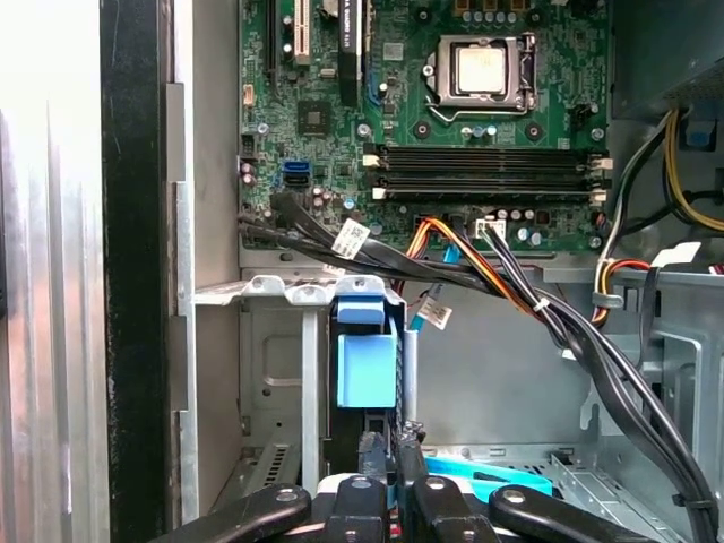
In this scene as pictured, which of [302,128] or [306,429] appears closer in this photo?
[306,429]

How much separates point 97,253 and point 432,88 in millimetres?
256

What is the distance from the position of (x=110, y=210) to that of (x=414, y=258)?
0.501 ft

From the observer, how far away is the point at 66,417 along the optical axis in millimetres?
316

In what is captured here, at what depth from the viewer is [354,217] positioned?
0.294m

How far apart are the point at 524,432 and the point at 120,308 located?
290 millimetres

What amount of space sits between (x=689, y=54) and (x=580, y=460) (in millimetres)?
264

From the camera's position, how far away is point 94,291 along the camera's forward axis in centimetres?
31.3

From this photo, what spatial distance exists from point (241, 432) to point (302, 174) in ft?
0.586

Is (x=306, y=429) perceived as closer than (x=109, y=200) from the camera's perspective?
No

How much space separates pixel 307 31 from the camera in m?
0.278

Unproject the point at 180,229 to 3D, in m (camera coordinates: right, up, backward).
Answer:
(-0.060, 0.016, -0.146)

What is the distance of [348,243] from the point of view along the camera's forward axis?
229 millimetres

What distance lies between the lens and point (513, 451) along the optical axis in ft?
1.059

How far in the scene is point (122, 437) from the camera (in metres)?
0.141

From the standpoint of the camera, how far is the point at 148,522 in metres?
0.143

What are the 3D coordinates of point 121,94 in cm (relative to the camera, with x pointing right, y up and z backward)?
(-7.5, 5.6, -13.7)

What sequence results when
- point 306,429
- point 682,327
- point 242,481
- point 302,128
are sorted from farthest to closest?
point 302,128 > point 242,481 > point 682,327 > point 306,429

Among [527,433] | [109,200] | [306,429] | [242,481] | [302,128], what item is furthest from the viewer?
[527,433]

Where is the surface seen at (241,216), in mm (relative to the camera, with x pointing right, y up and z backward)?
(-73, 36, -269)

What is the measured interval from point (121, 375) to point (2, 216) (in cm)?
24.9

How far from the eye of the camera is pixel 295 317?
0.312 metres

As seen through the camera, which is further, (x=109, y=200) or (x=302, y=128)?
(x=302, y=128)
